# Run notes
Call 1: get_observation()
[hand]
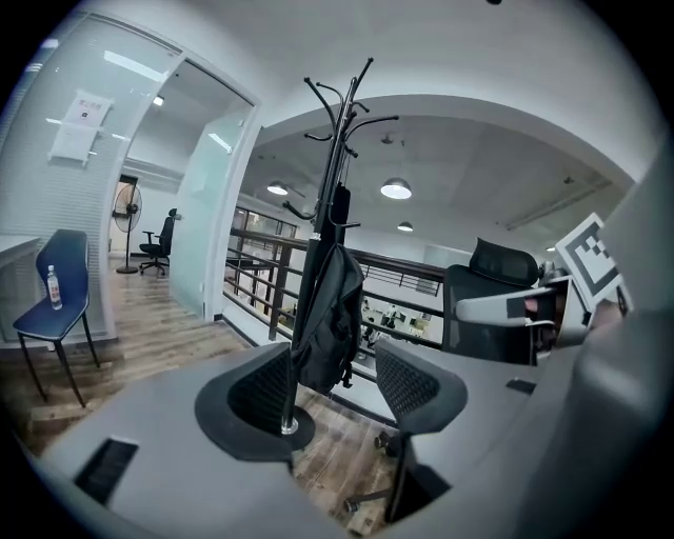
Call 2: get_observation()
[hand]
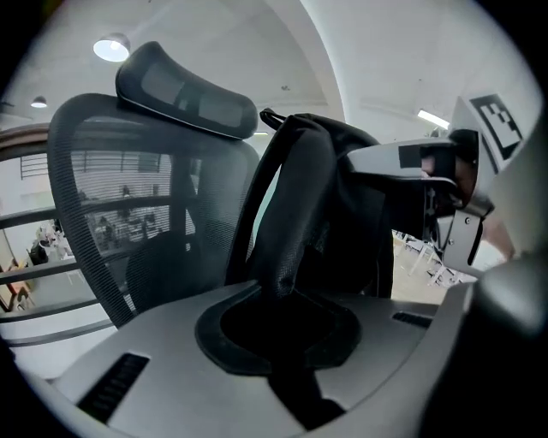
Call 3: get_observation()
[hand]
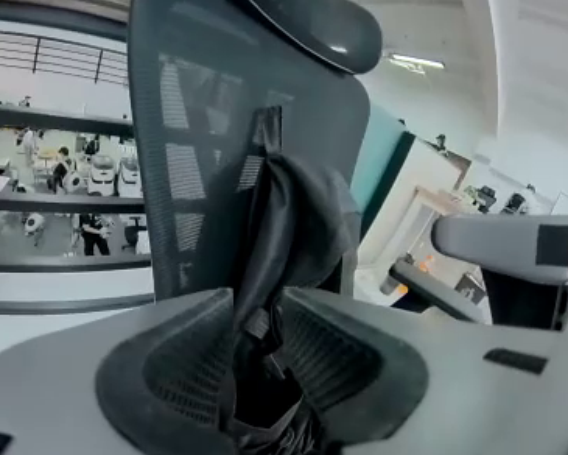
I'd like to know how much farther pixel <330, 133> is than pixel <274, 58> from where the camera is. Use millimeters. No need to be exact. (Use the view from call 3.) 163 mm
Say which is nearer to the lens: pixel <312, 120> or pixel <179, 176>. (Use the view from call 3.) Pixel <179, 176>
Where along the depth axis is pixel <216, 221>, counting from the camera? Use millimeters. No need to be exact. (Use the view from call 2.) 329 mm
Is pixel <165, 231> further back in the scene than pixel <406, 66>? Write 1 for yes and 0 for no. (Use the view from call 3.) 0
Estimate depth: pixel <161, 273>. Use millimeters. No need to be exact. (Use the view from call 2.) 202 mm
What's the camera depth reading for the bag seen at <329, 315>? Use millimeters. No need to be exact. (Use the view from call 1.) 391 mm
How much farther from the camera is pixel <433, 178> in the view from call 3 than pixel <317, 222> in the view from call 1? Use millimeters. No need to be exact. 832 mm
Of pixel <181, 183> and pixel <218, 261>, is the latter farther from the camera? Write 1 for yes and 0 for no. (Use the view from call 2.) 1
